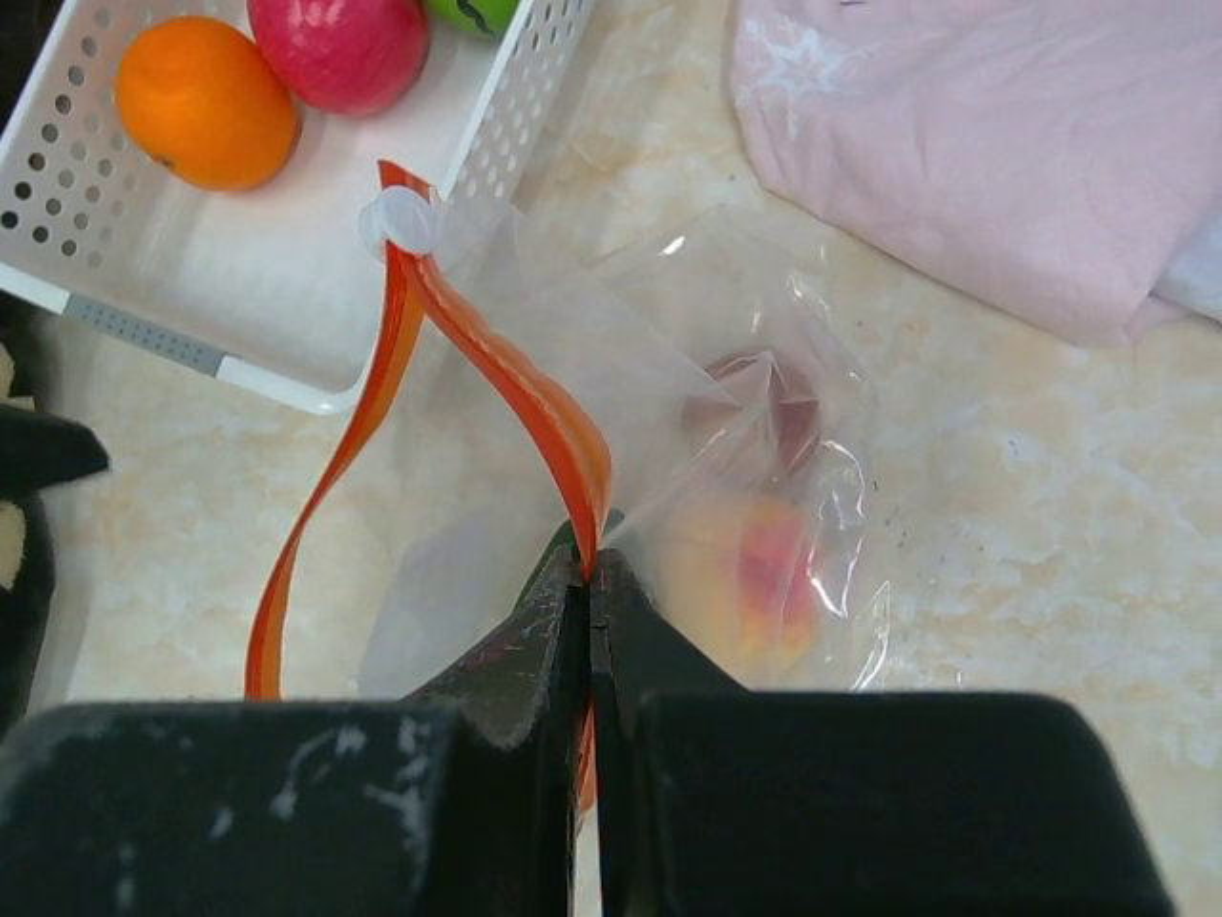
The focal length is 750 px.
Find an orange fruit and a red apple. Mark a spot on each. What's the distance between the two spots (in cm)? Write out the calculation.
Orange fruit: at (205, 106), depth ≈ 34.1 cm
Red apple: at (350, 56), depth ≈ 34.4 cm
Gap across the image ≈ 7.0 cm
Depth gap = 34.4 - 34.1 = 0.3 cm
Total distance = √(gap across the image² + depth gap²) = √(7.0² + 0.3²) = 7.0 cm
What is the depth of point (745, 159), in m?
0.377
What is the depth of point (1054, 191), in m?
0.299
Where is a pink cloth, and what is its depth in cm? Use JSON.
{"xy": [1024, 148], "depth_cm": 30.3}
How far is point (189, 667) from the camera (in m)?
0.382
